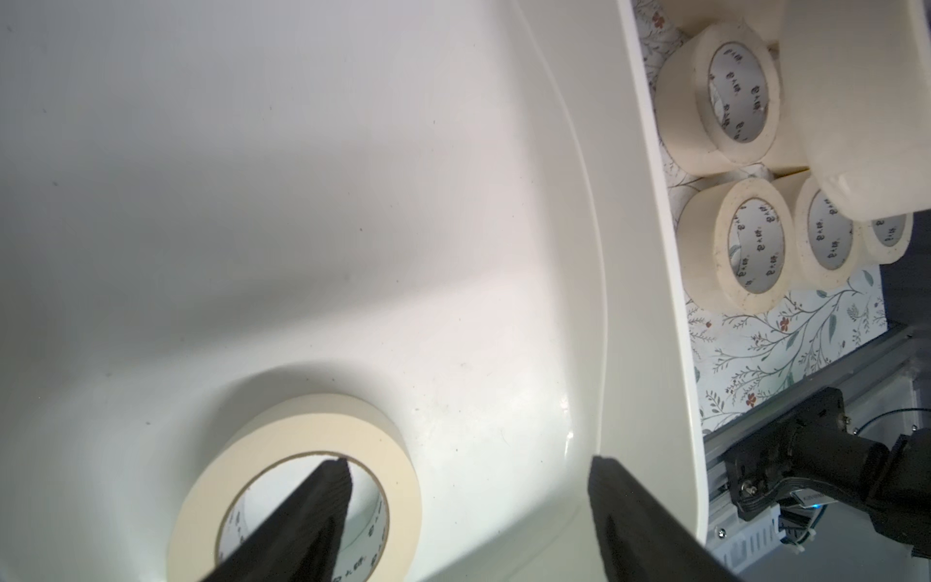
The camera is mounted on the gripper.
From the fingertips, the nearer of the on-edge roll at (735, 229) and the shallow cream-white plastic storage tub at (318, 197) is the shallow cream-white plastic storage tub.
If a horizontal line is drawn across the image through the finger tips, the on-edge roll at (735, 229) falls above it.
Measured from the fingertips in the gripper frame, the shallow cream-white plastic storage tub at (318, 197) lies 3.5 inches left, 1.8 inches up and 5.4 inches forward.
